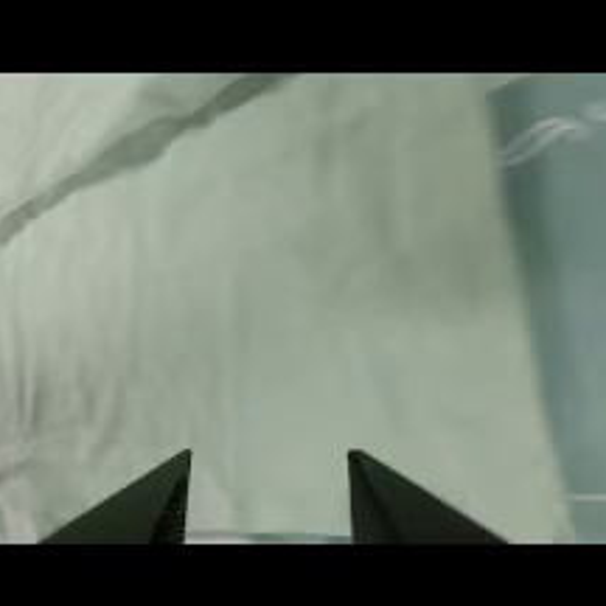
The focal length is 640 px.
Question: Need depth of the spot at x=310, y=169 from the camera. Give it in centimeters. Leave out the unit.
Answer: 26.5

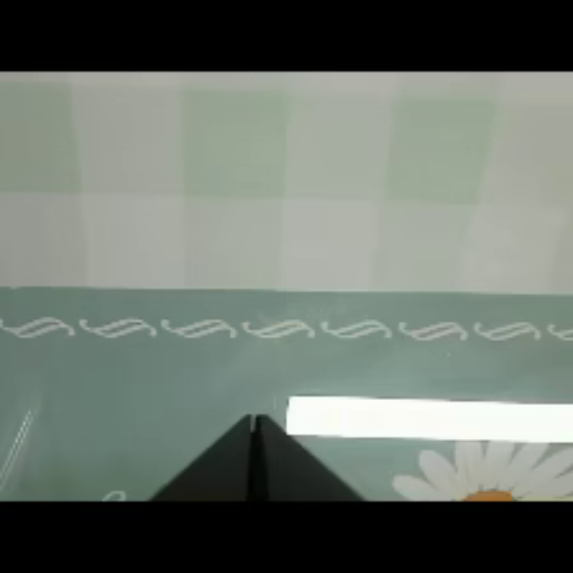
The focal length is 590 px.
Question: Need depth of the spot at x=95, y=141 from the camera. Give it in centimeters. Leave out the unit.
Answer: 23.3

